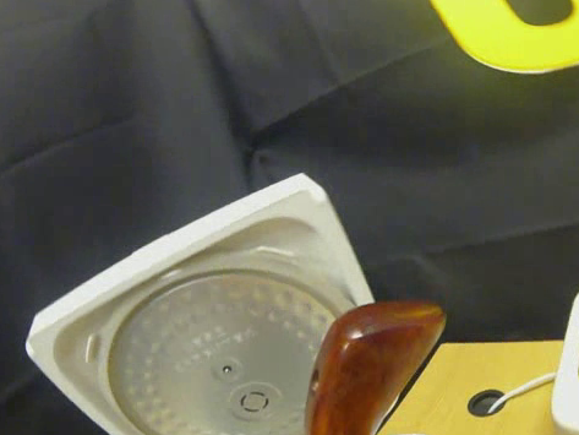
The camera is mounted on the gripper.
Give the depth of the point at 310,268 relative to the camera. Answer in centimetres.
25.5
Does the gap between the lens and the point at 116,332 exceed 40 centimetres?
No
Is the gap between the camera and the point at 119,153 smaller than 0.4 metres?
No
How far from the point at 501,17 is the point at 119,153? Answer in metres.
0.801
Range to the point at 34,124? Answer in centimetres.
72.1
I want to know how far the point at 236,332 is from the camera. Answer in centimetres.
25.1
